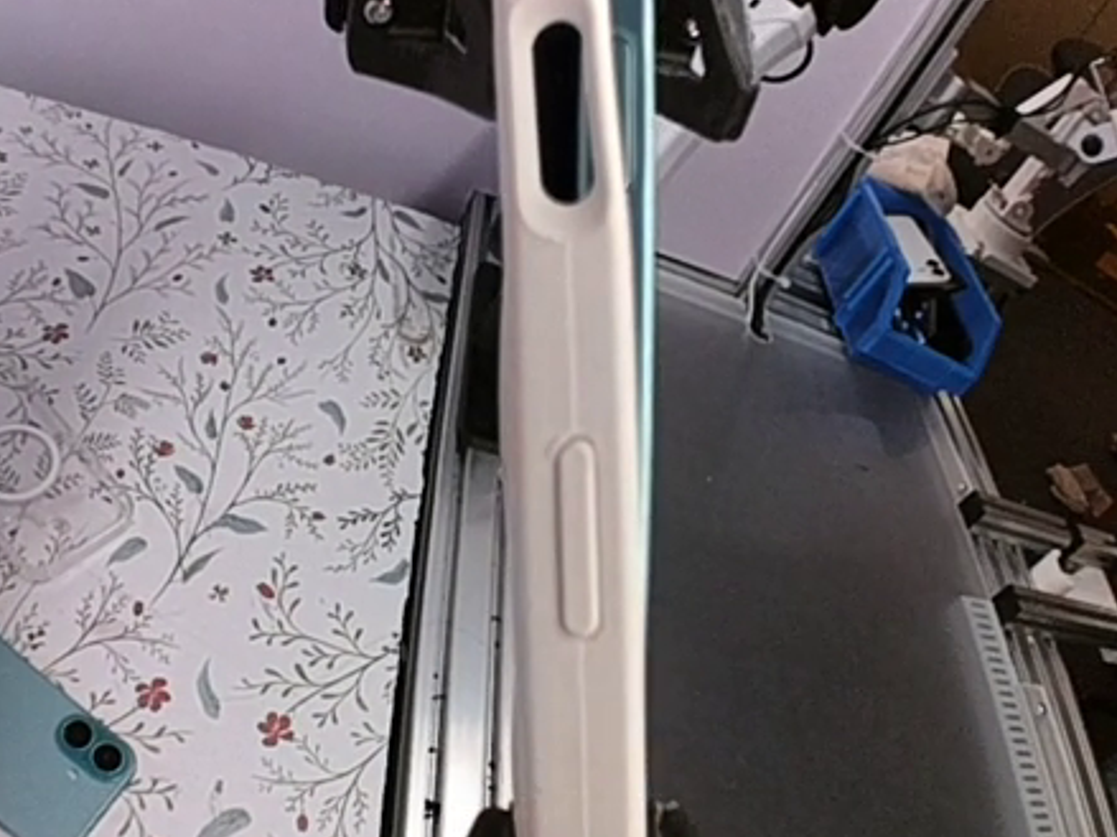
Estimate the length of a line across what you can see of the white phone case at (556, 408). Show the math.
Physical size: about 1.2 cm
Edge pixels: (503, 410), (638, 406)
Apparent size = sqrt((638 - 503)^2 + (410 - 406)^2) = 135 px
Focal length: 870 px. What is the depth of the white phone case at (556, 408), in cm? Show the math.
Depth = focal length * physical size / apparent size = 870 * 1.2 / 135 = 7.7 cm
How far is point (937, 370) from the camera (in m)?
0.85
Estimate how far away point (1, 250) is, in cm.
50.2
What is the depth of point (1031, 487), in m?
2.54
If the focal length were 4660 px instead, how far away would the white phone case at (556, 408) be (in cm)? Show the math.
Depth = focal length * physical size / apparent size = 4660 * 1.2 / 135 = 41.4 cm
